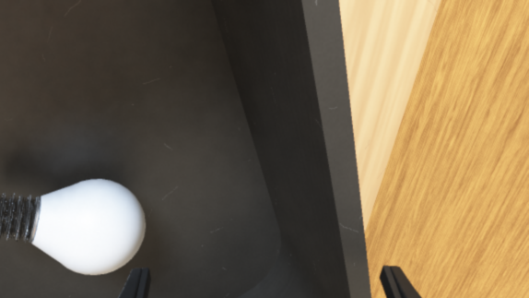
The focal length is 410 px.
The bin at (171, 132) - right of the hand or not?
No.
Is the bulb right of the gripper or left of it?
Left.
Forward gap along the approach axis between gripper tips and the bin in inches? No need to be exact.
2 inches.
